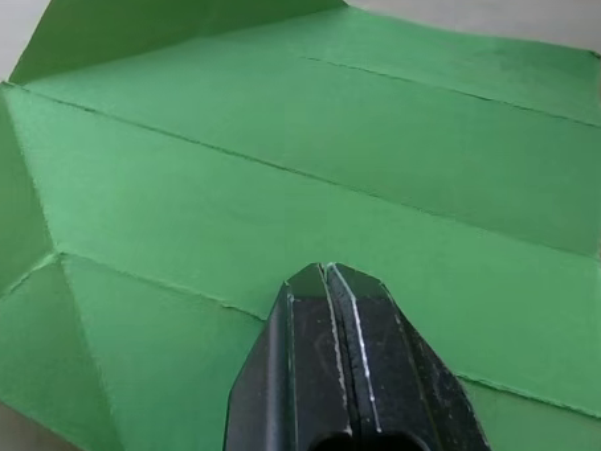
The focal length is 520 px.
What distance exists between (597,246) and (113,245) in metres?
0.104

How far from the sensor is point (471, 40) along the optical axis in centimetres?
16.1

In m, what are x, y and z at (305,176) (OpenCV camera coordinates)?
(0.001, -0.011, 0.122)

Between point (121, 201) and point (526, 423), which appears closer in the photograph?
point (526, 423)

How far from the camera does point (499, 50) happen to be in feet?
0.518

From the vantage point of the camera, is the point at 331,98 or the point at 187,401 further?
the point at 331,98

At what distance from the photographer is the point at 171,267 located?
0.344ft

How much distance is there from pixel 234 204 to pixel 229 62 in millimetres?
51

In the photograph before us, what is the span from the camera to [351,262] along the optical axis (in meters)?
0.108

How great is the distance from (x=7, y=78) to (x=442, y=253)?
12.3cm

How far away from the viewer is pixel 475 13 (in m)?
0.172

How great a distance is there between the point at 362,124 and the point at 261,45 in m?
0.043

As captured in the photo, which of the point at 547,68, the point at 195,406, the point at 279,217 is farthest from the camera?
the point at 547,68

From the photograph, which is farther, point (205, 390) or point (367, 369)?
point (205, 390)

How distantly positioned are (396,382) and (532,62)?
0.126 metres

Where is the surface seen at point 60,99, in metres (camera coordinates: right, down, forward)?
(-0.063, -0.033, 0.137)

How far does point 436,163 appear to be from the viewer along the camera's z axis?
0.125m

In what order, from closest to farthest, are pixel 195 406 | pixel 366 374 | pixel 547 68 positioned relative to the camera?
pixel 366 374, pixel 195 406, pixel 547 68

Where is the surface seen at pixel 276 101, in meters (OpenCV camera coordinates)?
(-0.007, -0.032, 0.138)

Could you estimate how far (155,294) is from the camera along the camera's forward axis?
0.329 ft

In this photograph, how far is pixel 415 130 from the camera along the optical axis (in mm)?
132

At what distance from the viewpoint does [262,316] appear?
97 millimetres
